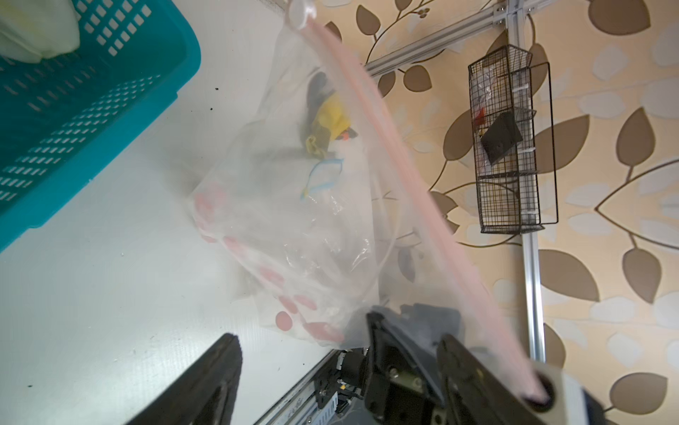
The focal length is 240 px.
Q: Operator question: how far should I jog the arm left/right and up/down to center on the basket at (79, 102)?
a) 261mm left and 73mm down b) 261mm right and 73mm down c) 261mm left and 73mm up d) 261mm right and 73mm up
A: c)
Q: How far ahead along the tool axis is the basket at (79, 102) from the TCP?
a) 93mm b) 197mm
A: b)
